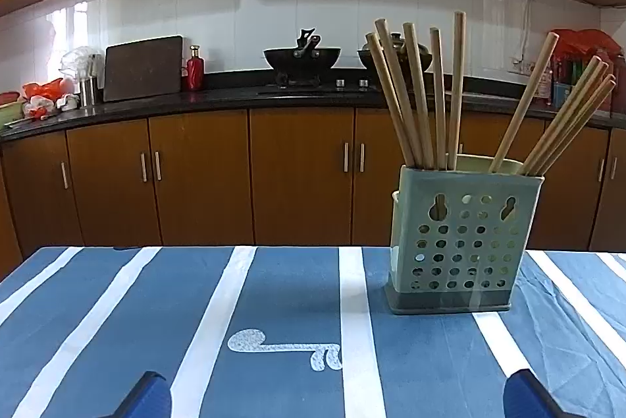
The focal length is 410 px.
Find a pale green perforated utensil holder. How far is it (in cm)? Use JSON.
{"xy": [459, 225], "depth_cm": 35.3}
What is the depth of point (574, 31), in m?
1.70
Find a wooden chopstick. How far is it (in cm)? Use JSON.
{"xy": [499, 156], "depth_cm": 37.1}
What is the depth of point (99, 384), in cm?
28.1
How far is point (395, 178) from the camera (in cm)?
153.1
